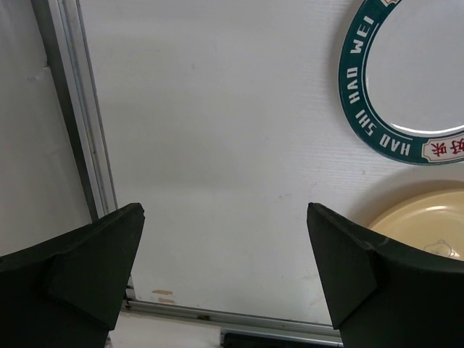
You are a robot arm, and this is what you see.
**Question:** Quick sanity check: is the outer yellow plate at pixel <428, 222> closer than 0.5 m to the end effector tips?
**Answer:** yes

